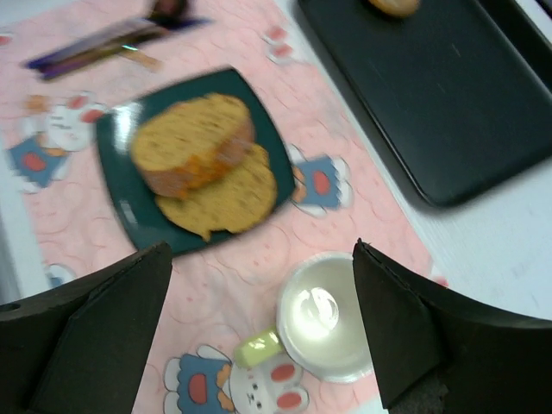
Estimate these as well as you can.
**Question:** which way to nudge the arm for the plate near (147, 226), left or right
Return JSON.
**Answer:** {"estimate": "left"}

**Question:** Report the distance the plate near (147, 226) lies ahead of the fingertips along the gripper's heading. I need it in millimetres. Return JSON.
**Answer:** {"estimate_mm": 119}

